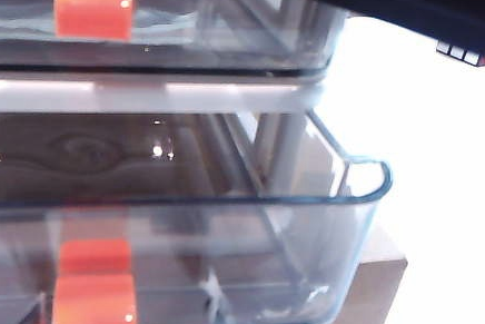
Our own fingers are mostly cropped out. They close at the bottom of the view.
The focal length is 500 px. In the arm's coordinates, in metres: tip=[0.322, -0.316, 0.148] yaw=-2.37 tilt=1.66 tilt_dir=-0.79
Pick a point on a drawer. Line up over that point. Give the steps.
Drawer: pixel (67, 51)
Going straight down, the gripper lands at: (126, 320)
Offset right in the picture ≈ -0.018 m
Offset up in the picture ≈ 0.032 m
Picture right, in the arm's axes = (cos(yaw), sin(yaw)) = (cos(-2.37), sin(-2.37)) = (-0.717, -0.697)
Picture up, in the arm's axes = (-sin(yaw), cos(yaw)) = (0.697, -0.717)
Move = offset right · picture right + offset up · picture up = -0.018 · (-0.717, -0.697) + 0.032 · (0.697, -0.717) = (0.035, -0.010) m
Target = tip + move = (0.322, -0.316) + (0.035, -0.010) = (0.357, -0.326) m
Distance to move = √(0.035² + (-0.010)²) = 0.036 m
Already lined up (within 0.02 m)? 0.036 ≥ 0.02, so no
